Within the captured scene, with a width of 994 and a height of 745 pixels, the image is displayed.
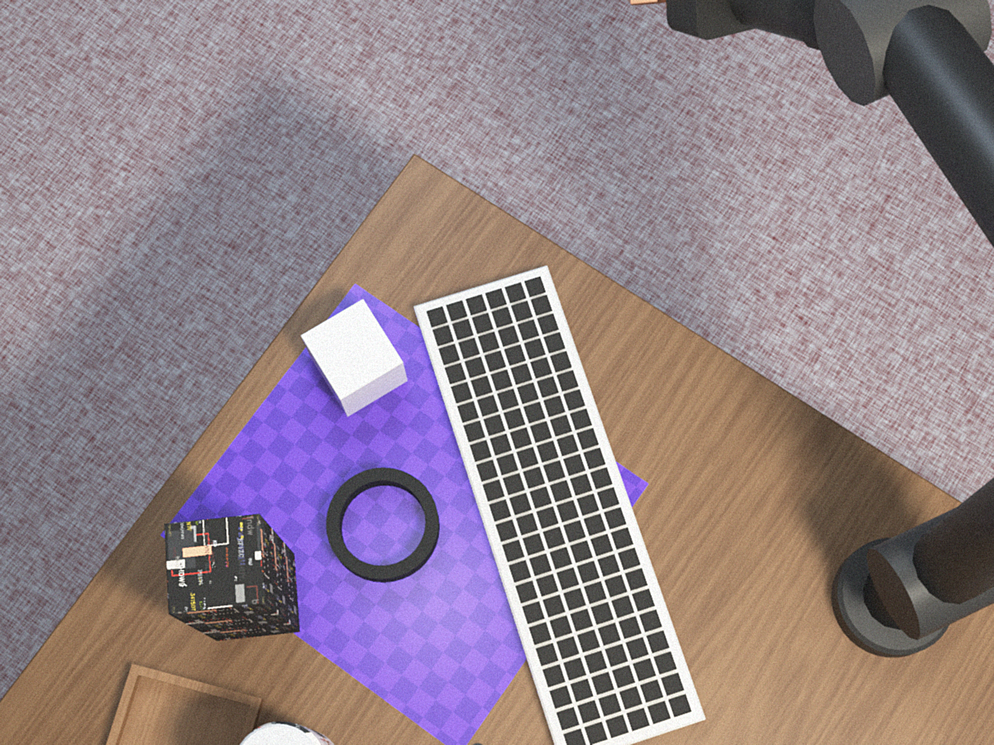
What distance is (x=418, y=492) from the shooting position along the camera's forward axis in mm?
1367

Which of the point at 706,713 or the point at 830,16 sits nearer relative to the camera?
the point at 830,16

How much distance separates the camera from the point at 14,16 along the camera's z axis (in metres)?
2.219

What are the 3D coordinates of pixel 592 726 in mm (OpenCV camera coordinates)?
(82, 303, 1318)

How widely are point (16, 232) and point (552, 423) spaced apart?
3.464ft

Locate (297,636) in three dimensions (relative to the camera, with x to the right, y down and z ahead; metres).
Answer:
(-0.175, 0.233, 1.358)

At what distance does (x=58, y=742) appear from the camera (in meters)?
1.335

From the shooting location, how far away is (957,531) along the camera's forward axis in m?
1.037

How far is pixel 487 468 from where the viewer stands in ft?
4.525

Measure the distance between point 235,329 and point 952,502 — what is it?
41.43 inches

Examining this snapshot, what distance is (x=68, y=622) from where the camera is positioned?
1.363 metres

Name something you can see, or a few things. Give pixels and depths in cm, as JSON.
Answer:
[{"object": "keyboard", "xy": [557, 515], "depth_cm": 137.0}]

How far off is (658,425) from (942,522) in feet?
1.176

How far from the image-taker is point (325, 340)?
1.365 metres

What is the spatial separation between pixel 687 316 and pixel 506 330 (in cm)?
71.8

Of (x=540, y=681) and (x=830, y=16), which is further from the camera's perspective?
(x=540, y=681)

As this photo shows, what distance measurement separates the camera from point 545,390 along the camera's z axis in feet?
4.588
